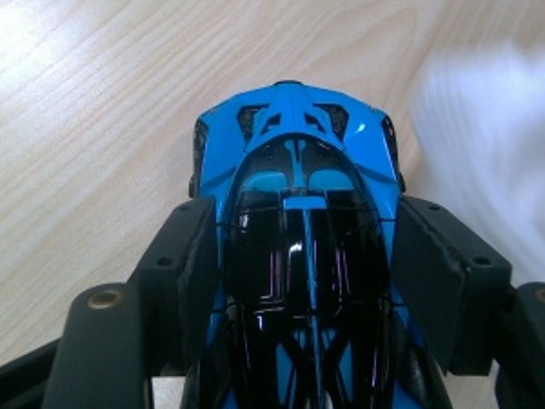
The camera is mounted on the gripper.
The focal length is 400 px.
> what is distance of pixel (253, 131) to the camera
roughly 0.132 m
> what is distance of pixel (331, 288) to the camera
roughly 0.086 m
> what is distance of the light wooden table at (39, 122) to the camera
roughly 0.158 m
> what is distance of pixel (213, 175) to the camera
roughly 0.110 m
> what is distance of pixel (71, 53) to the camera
roughly 0.176 m
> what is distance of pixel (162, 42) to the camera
roughly 0.180 m
